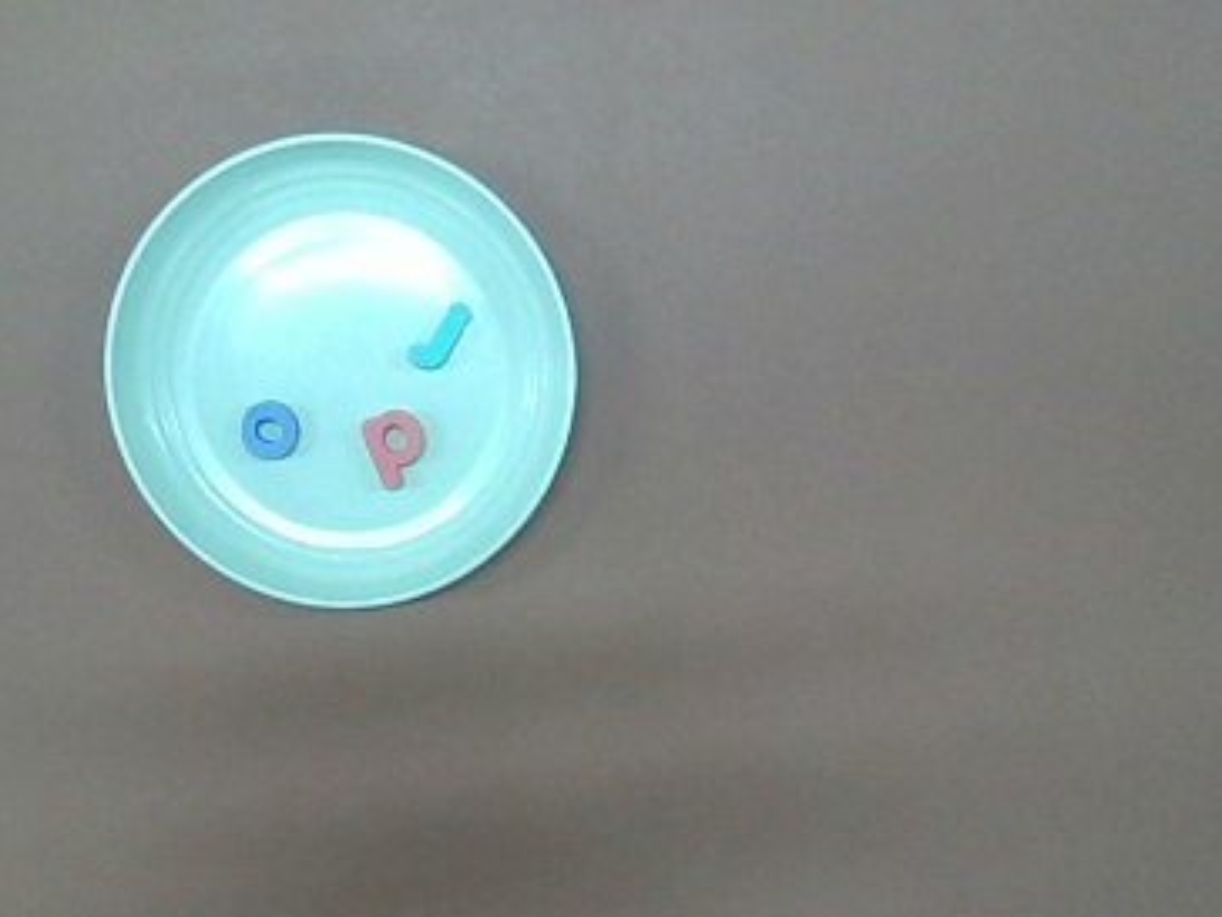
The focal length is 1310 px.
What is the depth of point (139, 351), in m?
0.55
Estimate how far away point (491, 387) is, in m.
0.57
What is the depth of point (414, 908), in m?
0.61
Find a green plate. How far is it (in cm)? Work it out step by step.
Location: (337, 361)
Endpoints: (173, 202), (508, 537)
Apparent span = sqrt((508 - 173)^2 + (537 - 202)^2) = 474 px
True span: about 19.6 cm
Depth = focal length * true span / apparent span = 1310 * 19.6 / 474 = 54.2 cm
